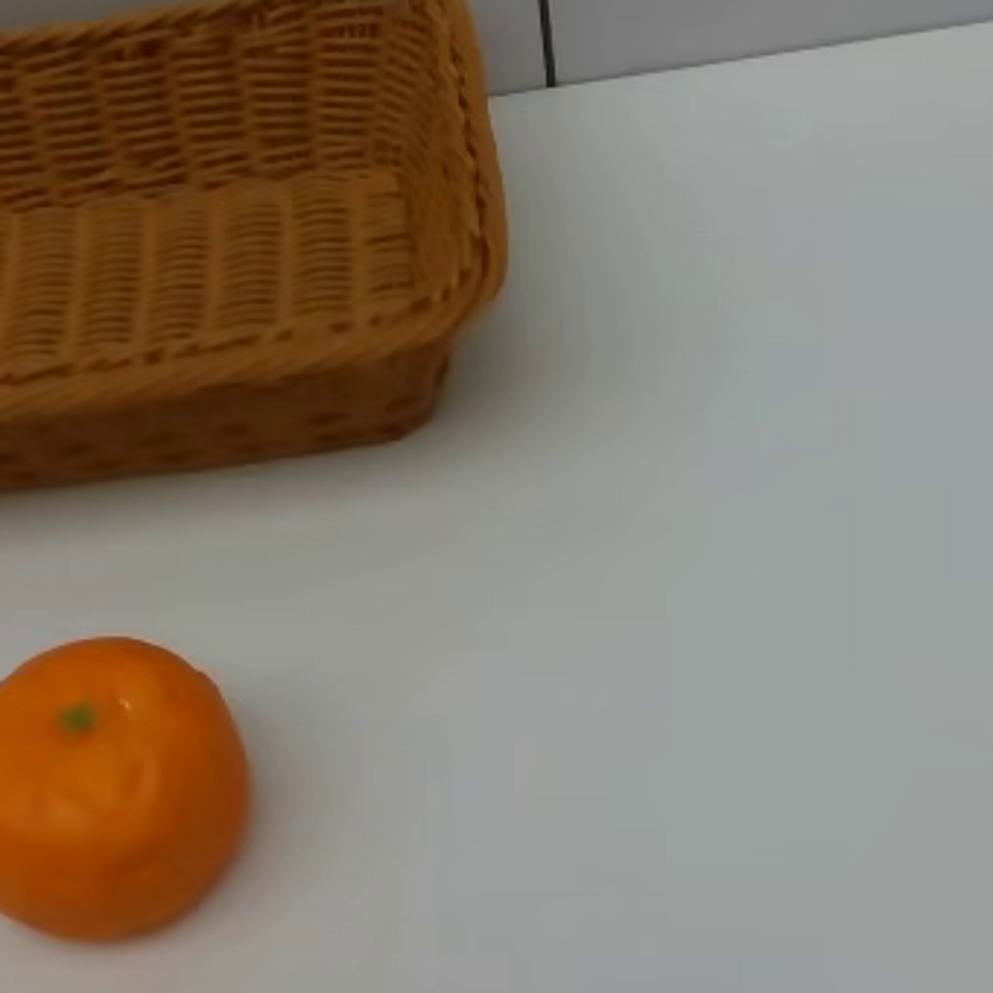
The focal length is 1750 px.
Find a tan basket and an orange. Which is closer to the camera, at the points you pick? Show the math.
Tan basket: at (197, 235), depth ≈ 64.3 cm
Orange: at (100, 781), depth ≈ 41.0 cm
Compare the depths: 41.0 < 64.3
Answer: orange
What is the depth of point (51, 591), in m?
0.528
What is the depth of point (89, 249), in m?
0.644
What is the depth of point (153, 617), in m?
0.516
